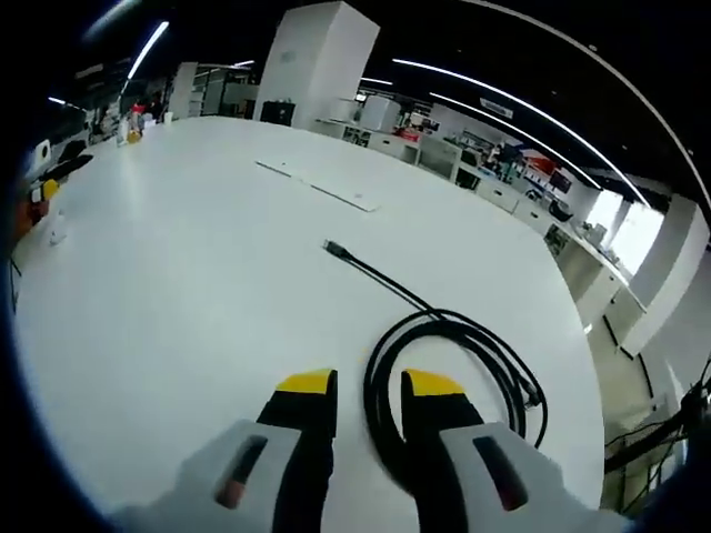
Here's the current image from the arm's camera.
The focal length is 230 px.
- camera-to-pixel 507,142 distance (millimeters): 4355
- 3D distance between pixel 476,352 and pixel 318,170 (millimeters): 473
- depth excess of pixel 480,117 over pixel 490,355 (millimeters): 4136
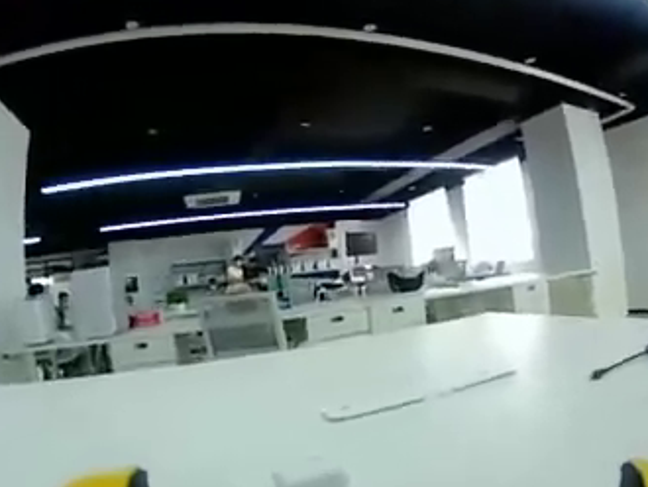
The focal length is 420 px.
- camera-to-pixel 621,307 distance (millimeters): 3905
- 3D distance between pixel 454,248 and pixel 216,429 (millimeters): 6306
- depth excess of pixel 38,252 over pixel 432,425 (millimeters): 5009
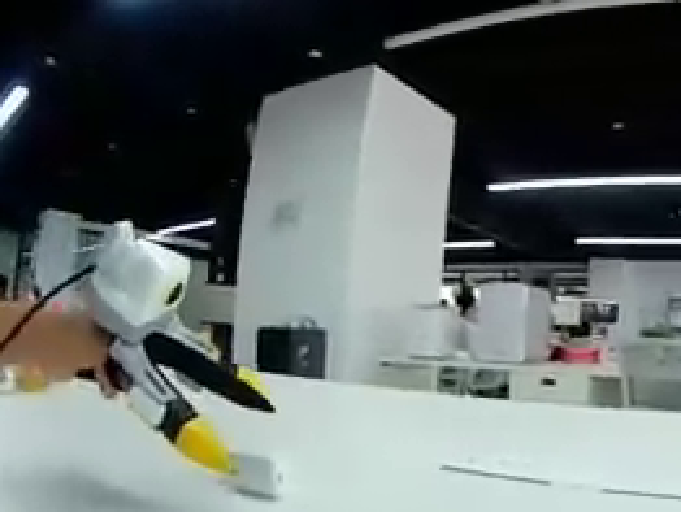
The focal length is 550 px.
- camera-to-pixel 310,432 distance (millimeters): 749
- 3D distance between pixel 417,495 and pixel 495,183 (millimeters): 5238
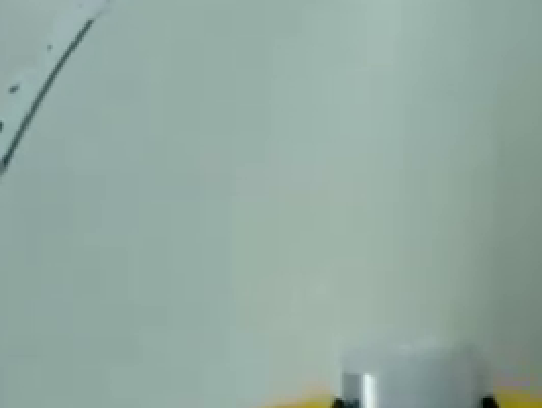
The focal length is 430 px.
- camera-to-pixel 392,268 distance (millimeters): 146
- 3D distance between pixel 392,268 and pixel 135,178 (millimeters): 127
